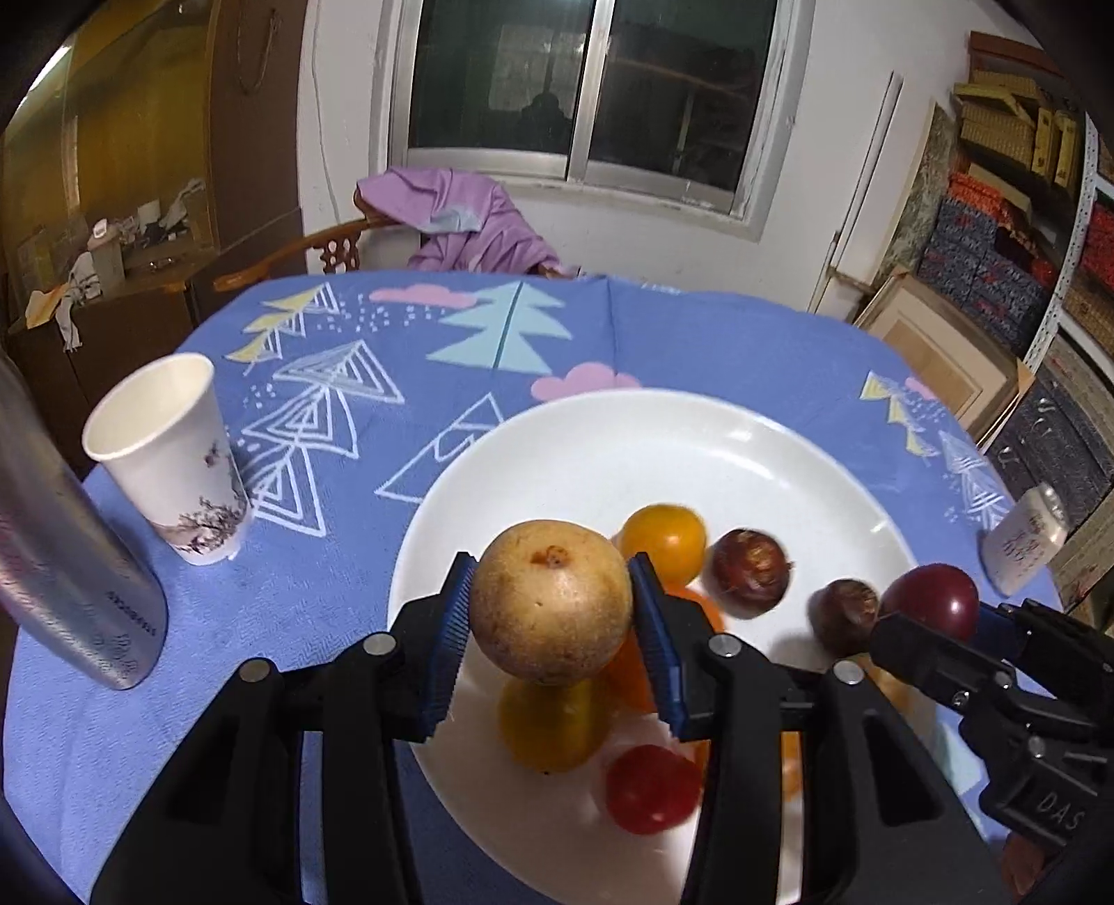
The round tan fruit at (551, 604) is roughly 4.0 centimetres across.
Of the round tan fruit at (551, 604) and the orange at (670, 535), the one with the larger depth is the orange.
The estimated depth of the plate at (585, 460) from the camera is 21.8 centimetres.
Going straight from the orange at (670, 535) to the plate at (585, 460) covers 7.0 centimetres.
